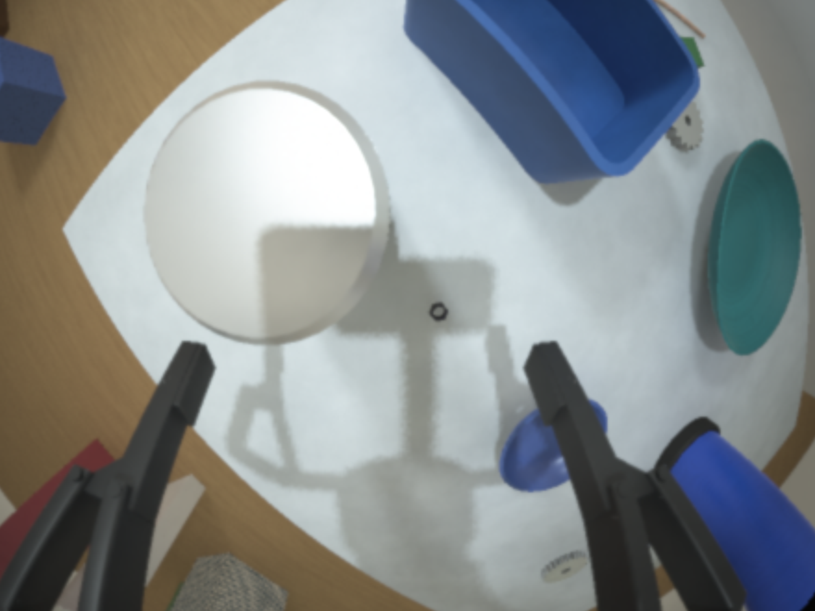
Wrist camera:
How far does the hand have to reach forward to get level with the bowl @ (751, 247)? about 0.080 metres
How far to the left or right of where the gripper is pointing is the gear @ (564, 561)? right 0.207 metres
Please report the distance between the fingertips and the bowl @ (536, 454). about 0.195 metres
How far must the jaws travel forward to reach the level of the bin @ (558, 28)? about 0.145 metres
